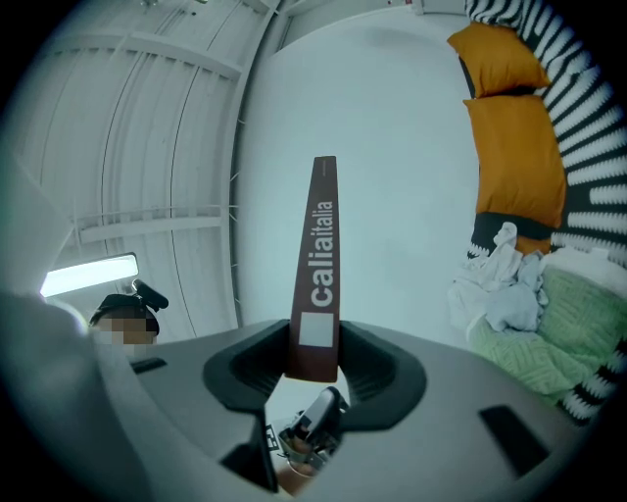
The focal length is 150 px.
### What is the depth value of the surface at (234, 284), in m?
1.723m

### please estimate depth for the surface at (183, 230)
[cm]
121.2cm

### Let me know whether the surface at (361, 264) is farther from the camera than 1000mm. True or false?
false

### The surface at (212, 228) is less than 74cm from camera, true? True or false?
false

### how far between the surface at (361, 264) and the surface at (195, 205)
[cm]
167.2cm

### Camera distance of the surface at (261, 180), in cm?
117.6cm

